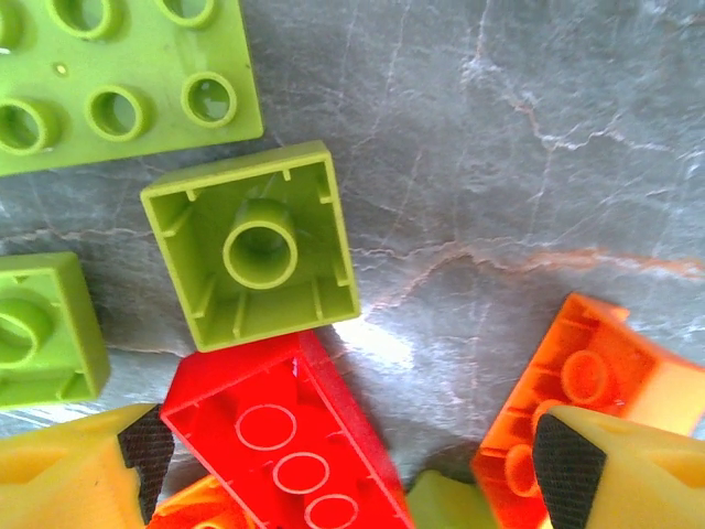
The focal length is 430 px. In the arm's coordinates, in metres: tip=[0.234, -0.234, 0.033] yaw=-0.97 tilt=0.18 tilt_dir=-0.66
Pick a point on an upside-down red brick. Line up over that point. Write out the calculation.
Upside-down red brick: at (277, 442)
Spot straight below the gripper: (351, 420)
Error right in the image ~ -0.017 m
Error up in the image ~ -0.002 m
Image right, in the arm's axes = (cos(yaw), sin(yaw)) = (cos(-0.97), sin(-0.97)) = (0.565, -0.825)
Image up, in the arm's axes = (-sin(yaw), cos(yaw)) = (0.825, 0.565)
Move = error right * image right + error up * image up = -0.017 * (0.565, -0.825) + (-0.002) * (0.825, 0.565) = (-0.011, 0.013) m
Target = tip + move = (0.234, -0.234) + (-0.011, 0.013) = (0.223, -0.221) m
Length of the move = sqrt((-0.011)**2 + 0.013**2) = 0.017 m
Already lined up (within 0.02 m)? 0.017 < 0.02, so yes
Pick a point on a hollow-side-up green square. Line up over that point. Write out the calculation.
Hollow-side-up green square: at (251, 259)
Spot straight below the gripper: (351, 420)
Error right in the image ~ -0.018 m
Error up in the image ~ 0.035 m
Image right, in the arm's axes = (cos(yaw), sin(yaw)) = (cos(-0.97), sin(-0.97)) = (0.565, -0.825)
Image up, in the arm's axes = (-sin(yaw), cos(yaw)) = (0.825, 0.565)
Move = error right * image right + error up * image up = -0.018 * (0.565, -0.825) + 0.035 * (0.825, 0.565) = (0.019, 0.035) m
Target = tip + move = (0.234, -0.234) + (0.019, 0.035) = (0.253, -0.199) m
Length of the move = sqrt(0.019**2 + 0.035**2) = 0.040 m
Already lined up (within 0.02 m)? 0.040 >= 0.02, so no
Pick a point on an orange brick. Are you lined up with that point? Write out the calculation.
Orange brick: at (573, 380)
Spot straight below the gripper: (351, 420)
Error right in the image ~ 0.057 m
Error up in the image ~ -0.002 m
Image right, in the arm's axes = (cos(yaw), sin(yaw)) = (cos(-0.97), sin(-0.97)) = (0.565, -0.825)
Image up, in the arm's axes = (-sin(yaw), cos(yaw)) = (0.825, 0.565)
Move = error right * image right + error up * image up = 0.057 * (0.565, -0.825) + (-0.002) * (0.825, 0.565) = (0.031, -0.048) m
Target = tip + move = (0.234, -0.234) + (0.031, -0.048) = (0.265, -0.282) m
Length of the move = sqrt(0.031**2 + (-0.048)**2) = 0.057 m
Lined up (within 0.02 m)? 0.057 >= 0.02, so no
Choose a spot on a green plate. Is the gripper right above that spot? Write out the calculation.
Green plate: at (122, 77)
Spot straight below the gripper: (351, 420)
Error right in the image ~ -0.037 m
Error up in the image ~ 0.070 m
Image right, in the arm's axes = (cos(yaw), sin(yaw)) = (cos(-0.97), sin(-0.97)) = (0.565, -0.825)
Image up, in the arm's axes = (-sin(yaw), cos(yaw)) = (0.825, 0.565)
Move = error right * image right + error up * image up = -0.037 * (0.565, -0.825) + 0.070 * (0.825, 0.565) = (0.037, 0.070) m
Target = tip + move = (0.234, -0.234) + (0.037, 0.070) = (0.271, -0.164) m
Length of the move = sqrt(0.037**2 + 0.070**2) = 0.079 m
Lined up (within 0.02 m)? 0.079 >= 0.02, so no
